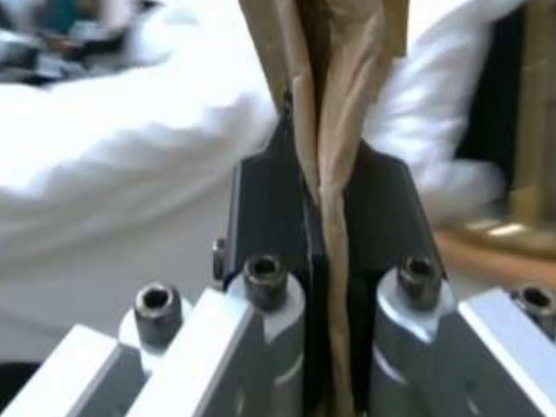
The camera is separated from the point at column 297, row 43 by 109 millimeters.
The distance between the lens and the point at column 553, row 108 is 910 millimeters.
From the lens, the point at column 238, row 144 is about 666 millimeters away.
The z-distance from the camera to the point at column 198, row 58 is 700 millimeters.
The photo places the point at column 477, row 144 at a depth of 996 millimeters.
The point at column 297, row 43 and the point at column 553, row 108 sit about 934 millimeters from each other.
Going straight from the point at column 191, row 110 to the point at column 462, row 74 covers 515 millimeters.
